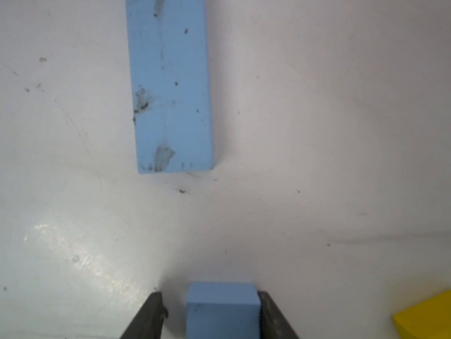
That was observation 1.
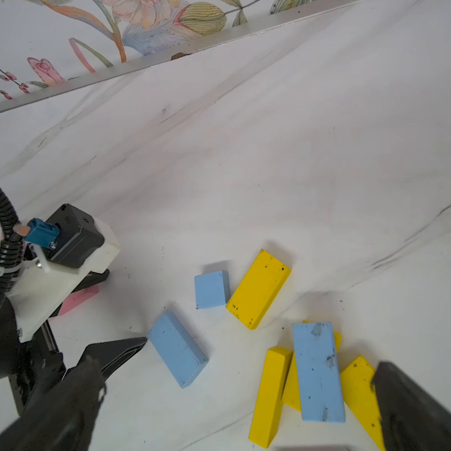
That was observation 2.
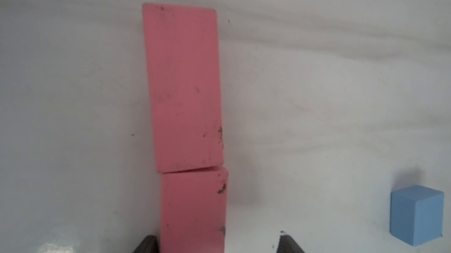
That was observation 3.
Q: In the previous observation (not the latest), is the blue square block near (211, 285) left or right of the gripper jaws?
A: left
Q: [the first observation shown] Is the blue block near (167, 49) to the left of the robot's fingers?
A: yes
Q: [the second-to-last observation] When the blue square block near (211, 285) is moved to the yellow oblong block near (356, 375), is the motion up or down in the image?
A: down
